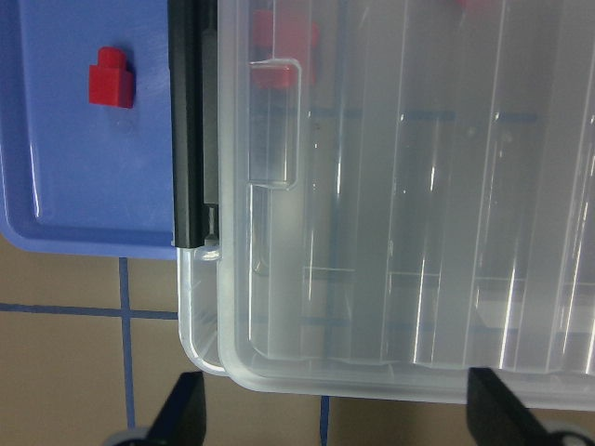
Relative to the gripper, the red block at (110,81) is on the left.
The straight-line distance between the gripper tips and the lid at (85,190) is 41.4 cm.
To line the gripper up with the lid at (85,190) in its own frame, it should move 25.2 cm to the left and 6.0 cm up.
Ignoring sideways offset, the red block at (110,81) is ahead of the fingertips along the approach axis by 28.3 cm.
